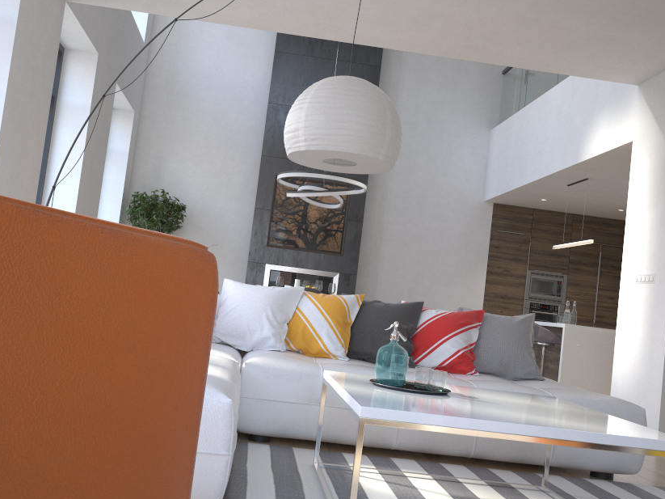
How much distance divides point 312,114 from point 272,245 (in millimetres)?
6366

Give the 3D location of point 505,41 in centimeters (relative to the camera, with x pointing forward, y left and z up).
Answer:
(579, -138, 166)

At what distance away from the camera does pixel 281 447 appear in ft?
11.7

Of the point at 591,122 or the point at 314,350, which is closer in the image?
the point at 314,350

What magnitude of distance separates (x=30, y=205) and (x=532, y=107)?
8.94 metres

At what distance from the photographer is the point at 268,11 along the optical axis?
5692 mm

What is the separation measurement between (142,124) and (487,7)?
6.06 metres

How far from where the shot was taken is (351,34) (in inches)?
235

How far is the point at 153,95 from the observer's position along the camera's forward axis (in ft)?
32.7

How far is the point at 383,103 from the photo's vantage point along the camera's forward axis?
345 cm

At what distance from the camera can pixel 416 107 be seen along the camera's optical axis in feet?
34.2

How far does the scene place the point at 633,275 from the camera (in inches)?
240

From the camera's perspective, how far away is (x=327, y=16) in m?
5.66

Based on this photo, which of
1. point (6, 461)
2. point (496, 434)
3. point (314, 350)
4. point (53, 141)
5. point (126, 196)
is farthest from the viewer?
point (126, 196)

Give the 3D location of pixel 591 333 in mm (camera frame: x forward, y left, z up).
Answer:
(7308, -2596, -845)

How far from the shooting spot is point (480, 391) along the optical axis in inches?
126

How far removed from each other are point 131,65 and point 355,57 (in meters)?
3.07

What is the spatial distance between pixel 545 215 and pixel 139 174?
19.1 ft

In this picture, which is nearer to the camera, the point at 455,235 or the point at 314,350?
the point at 314,350

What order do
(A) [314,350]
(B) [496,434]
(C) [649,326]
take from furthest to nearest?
(C) [649,326]
(A) [314,350]
(B) [496,434]

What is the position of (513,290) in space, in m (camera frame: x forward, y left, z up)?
(10.39, -2.59, -0.59)

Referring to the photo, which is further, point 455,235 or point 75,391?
point 455,235

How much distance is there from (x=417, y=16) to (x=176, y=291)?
16.7 ft
